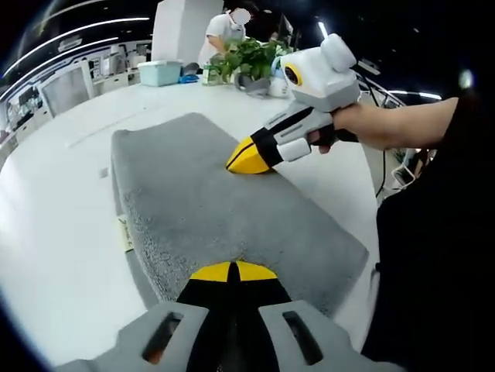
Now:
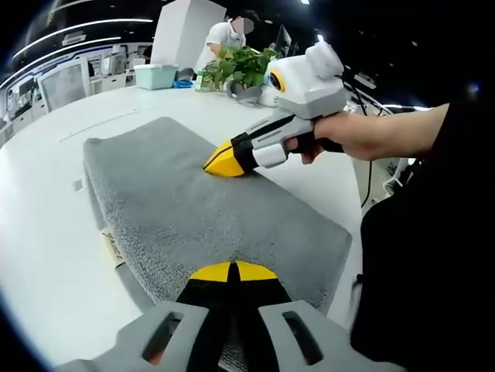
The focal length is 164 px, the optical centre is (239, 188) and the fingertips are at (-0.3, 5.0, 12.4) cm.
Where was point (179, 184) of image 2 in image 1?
[199, 181]
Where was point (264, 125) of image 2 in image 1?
[283, 118]
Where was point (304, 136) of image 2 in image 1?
[325, 128]
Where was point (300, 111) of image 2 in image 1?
[319, 104]
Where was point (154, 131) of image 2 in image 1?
[181, 126]
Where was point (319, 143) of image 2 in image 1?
[336, 134]
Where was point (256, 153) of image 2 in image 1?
[281, 148]
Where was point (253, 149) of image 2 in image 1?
[277, 145]
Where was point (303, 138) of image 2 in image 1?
[324, 130]
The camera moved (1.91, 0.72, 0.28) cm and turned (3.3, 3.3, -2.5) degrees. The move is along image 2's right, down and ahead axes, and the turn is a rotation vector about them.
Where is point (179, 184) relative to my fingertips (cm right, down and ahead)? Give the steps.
Same point in image 1: (199, 181)
Lens distortion: too large to triangulate
Depth by eye ≈ 16.5 cm
Right of the camera ≈ -6.3 cm
Down from the camera ≈ -0.4 cm
Offset = (right, down, depth) − fingertips = (-6.3, -0.4, 16.5) − (-0.3, 5.0, 12.4) = (-6.0, -5.4, 4.1) cm
Between the fingers? no
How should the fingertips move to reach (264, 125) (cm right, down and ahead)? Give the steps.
Same point in image 1: (283, 118)
Lens distortion: too large to triangulate
Depth by eye ≈ 19.2 cm
Right of the camera ≈ 3.2 cm
Down from the camera ≈ -7.8 cm
Offset = (right, down, depth) − fingertips = (3.2, -7.8, 19.2) − (-0.3, 5.0, 12.4) = (3.5, -12.8, 6.8) cm
Between the fingers? no
